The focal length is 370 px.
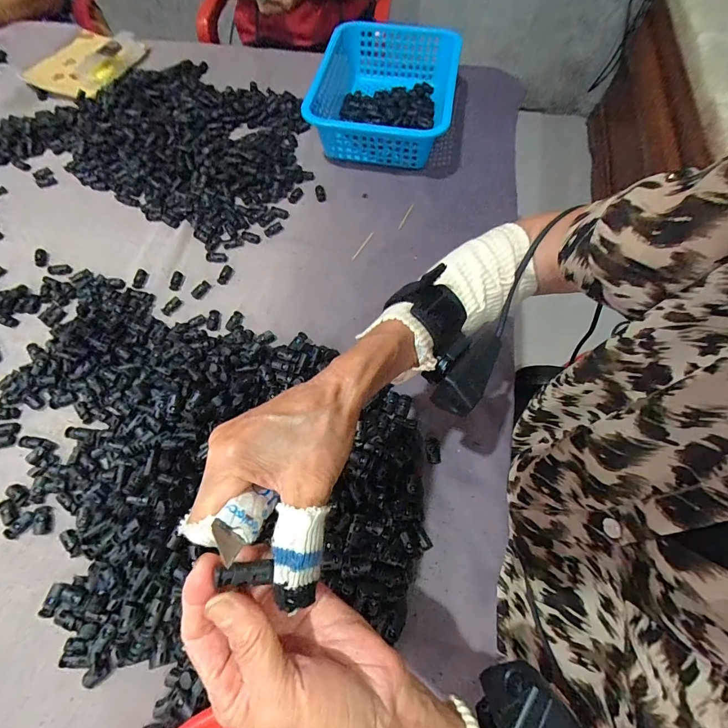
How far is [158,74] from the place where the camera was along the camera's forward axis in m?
0.73

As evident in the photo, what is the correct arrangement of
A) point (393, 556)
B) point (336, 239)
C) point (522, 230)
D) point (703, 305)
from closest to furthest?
point (703, 305) < point (522, 230) < point (393, 556) < point (336, 239)

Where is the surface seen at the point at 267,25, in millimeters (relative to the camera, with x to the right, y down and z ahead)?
(-221, -769, 861)

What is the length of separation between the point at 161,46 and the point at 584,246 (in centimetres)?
97.4

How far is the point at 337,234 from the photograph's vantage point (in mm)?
563

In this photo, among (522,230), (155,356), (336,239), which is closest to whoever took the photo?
(522,230)

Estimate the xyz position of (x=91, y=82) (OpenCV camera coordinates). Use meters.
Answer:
(-0.501, -0.517, 0.691)

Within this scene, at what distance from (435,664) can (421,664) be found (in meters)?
0.01

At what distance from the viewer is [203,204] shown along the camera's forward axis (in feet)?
1.89

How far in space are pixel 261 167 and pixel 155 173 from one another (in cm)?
16.7

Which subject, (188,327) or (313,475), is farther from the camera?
(188,327)

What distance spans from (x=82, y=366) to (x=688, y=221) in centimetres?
56.6

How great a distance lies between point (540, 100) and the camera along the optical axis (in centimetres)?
142.9

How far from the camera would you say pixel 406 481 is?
1.243ft

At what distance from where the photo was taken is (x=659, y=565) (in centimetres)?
21.4

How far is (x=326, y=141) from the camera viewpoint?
59.5 cm

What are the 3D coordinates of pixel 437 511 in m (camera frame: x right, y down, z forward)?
(0.076, 0.153, 0.381)

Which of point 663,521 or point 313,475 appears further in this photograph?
point 663,521

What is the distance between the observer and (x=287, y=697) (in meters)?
0.15

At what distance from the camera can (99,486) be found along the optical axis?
1.246ft

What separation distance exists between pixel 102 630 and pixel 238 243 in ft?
1.54

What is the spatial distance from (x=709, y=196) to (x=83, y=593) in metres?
0.55

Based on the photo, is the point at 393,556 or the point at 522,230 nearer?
the point at 522,230
